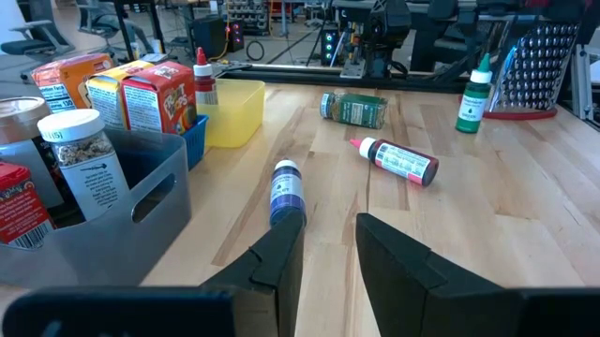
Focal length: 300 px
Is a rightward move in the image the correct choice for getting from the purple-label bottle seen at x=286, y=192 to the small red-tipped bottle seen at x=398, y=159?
yes
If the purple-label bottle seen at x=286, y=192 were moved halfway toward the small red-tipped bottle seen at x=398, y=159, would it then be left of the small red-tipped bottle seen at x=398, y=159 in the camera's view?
yes
